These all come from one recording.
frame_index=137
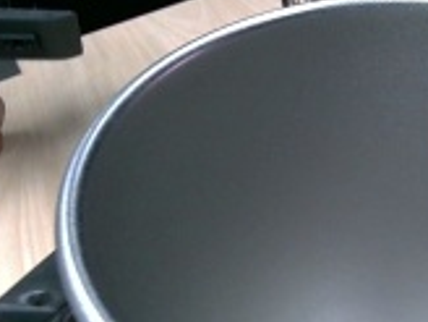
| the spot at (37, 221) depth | 35 cm |
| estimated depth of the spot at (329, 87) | 9 cm |
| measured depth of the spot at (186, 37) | 50 cm |
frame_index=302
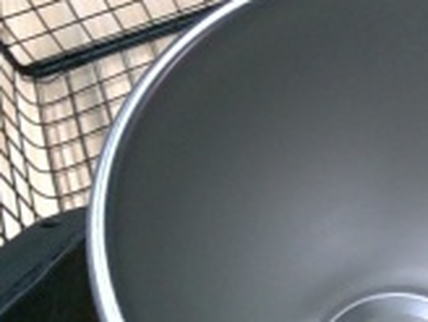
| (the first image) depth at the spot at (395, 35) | 9 cm |
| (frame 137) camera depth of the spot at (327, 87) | 9 cm |
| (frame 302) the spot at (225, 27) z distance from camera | 8 cm |
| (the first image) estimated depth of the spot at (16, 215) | 35 cm |
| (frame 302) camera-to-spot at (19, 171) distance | 22 cm |
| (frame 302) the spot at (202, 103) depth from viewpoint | 8 cm |
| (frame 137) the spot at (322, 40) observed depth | 9 cm |
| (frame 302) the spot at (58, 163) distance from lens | 24 cm |
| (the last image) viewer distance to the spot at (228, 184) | 9 cm |
